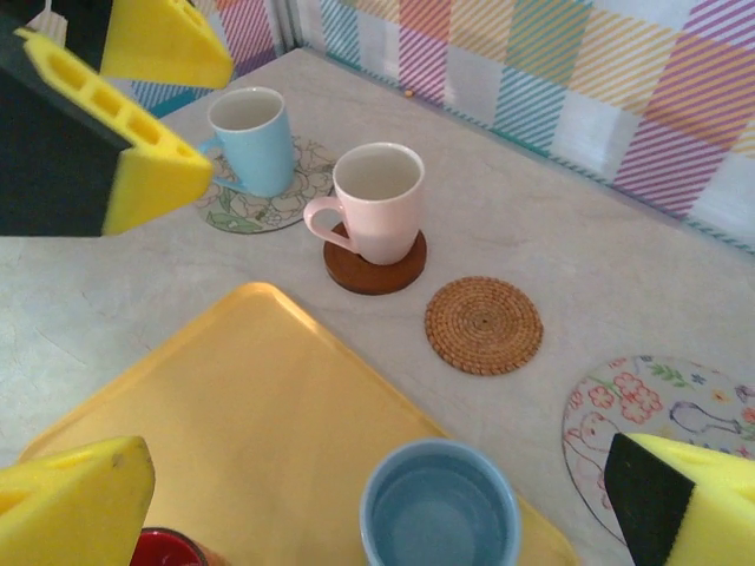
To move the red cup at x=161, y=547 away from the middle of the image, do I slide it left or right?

left

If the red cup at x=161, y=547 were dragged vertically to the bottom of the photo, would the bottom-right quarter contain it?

no

